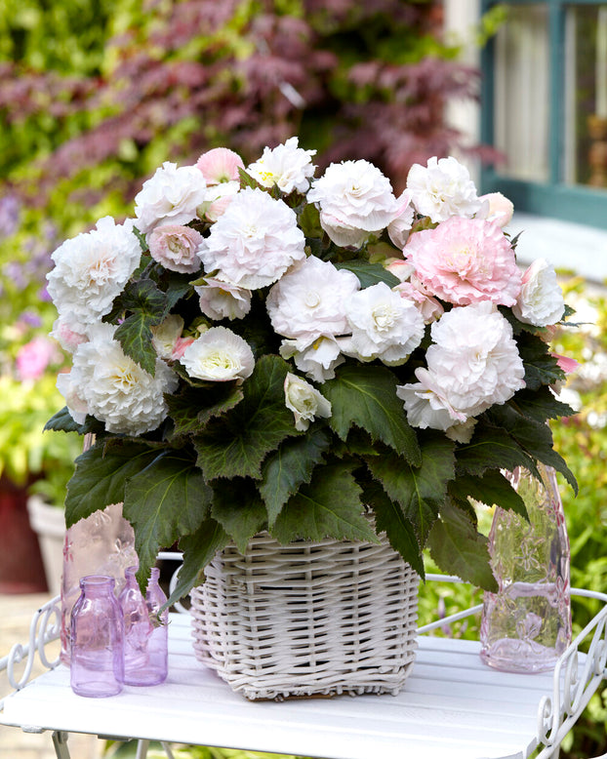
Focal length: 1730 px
Q: I'd like to know which is nearer the camera: the window pane near x=523, y=93 or the pink glass vase near x=529, y=581.
A: the pink glass vase
Q: Find the true width of the purple glass bottle near x=97, y=639.
A: 0.05 metres
Q: Grasp planning: width of the green leaf near x=165, y=504?
A: 0.08 metres
Q: What is the depth value of the white wicker basket?
A: 1.66 metres
Q: The purple glass bottle near x=97, y=639 length?
A: 0.12 metres
Q: How long is the pink glass vase near x=529, y=581 at its longest point?
A: 0.22 metres
Q: Give the depth of the green leaf near x=165, y=504 relative to the camera.
A: 1.60 metres
